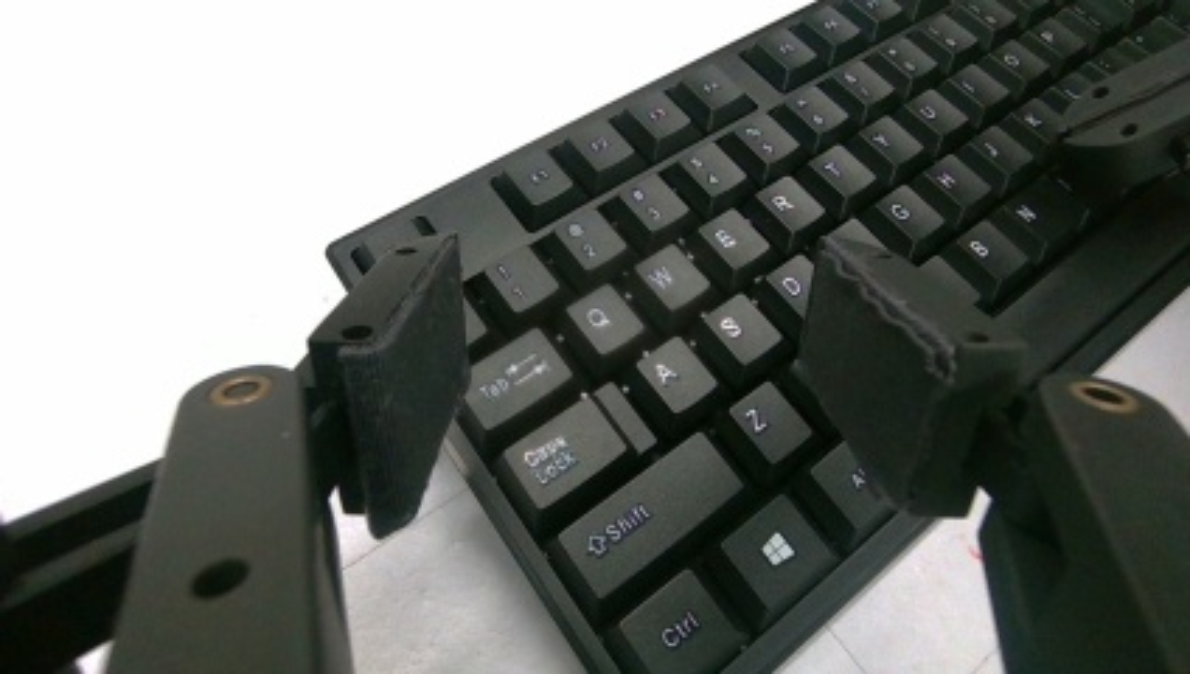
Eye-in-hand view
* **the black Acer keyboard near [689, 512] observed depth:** 11.6 centimetres
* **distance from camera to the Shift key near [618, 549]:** 11.3 centimetres
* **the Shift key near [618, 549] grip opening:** 1.5 centimetres
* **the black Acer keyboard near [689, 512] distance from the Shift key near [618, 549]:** 1.5 centimetres
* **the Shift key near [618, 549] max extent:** 3.8 centimetres
